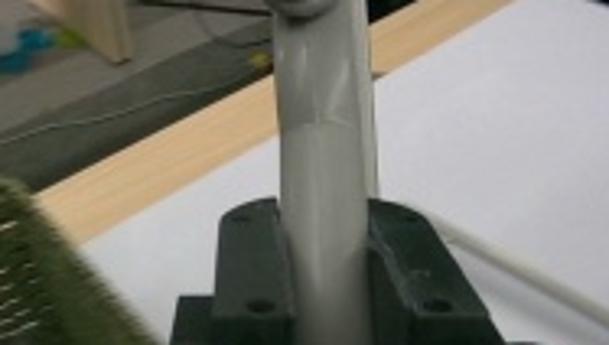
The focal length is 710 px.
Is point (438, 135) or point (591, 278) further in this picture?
point (438, 135)

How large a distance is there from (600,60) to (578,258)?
26.2 centimetres

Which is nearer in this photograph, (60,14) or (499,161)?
(499,161)

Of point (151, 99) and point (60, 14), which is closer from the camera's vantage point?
point (151, 99)

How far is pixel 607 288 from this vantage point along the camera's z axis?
46.2 cm

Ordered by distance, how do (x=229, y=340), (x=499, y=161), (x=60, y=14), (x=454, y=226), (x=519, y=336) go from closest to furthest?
1. (x=229, y=340)
2. (x=519, y=336)
3. (x=454, y=226)
4. (x=499, y=161)
5. (x=60, y=14)

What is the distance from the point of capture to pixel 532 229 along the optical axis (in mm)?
501

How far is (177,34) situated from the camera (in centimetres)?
214.7

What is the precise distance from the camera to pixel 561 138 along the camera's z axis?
0.580m

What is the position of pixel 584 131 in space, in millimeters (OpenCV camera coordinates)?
(225, -32, 586)

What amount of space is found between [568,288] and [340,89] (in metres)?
0.379

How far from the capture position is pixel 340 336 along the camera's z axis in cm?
9.3

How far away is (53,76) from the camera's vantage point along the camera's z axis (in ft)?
6.484

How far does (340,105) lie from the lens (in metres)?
0.120

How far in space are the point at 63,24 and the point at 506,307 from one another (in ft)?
6.525

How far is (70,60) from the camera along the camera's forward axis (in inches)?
80.58

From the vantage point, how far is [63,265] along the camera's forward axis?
1.101ft

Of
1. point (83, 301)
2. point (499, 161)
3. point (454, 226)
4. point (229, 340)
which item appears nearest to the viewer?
point (229, 340)

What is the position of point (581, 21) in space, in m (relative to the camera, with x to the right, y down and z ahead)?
(0.272, -0.149, 0.724)

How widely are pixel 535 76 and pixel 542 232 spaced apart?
20.0 centimetres

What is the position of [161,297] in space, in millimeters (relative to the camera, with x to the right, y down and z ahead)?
(-94, 83, 456)

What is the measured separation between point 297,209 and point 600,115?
1.813 feet

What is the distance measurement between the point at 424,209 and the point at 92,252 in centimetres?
24.0
